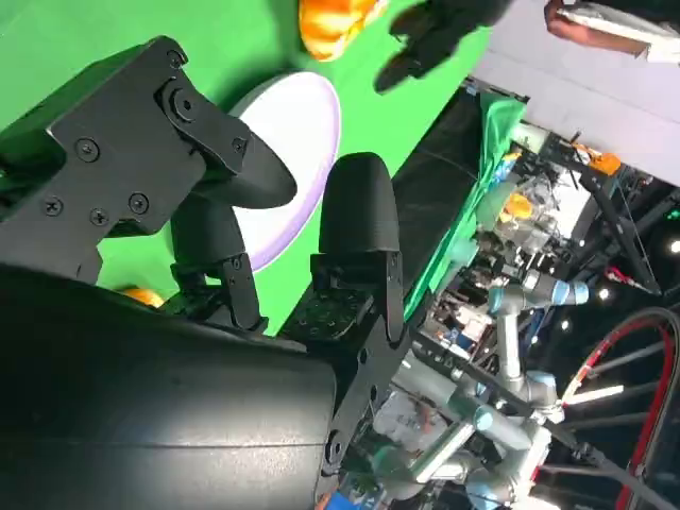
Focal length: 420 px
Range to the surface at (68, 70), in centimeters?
19.9 centimeters

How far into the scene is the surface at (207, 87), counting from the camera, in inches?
10.8 inches

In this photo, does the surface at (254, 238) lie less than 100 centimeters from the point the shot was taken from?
yes

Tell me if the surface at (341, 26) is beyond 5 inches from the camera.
yes

